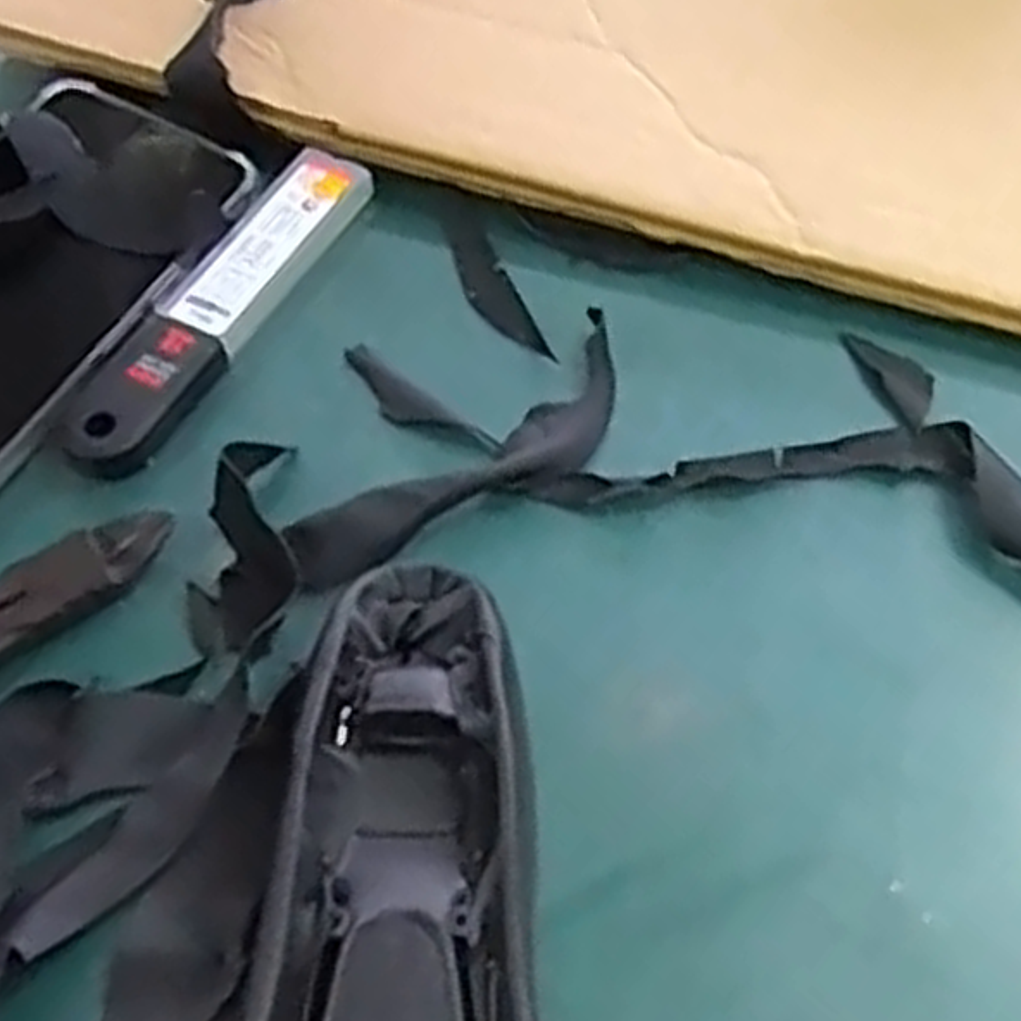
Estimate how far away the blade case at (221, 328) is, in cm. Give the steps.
Edges: (351, 162), (74, 466)
Physical span ≈ 12.2 cm
Span in the image = √((351 - 74)² + (466 - 162)²) = 411 px
Focal length ≈ 1360 px
Depth = focal length · physical span / span in the image = 1360 · 12.2 / 411 = 40.4 cm
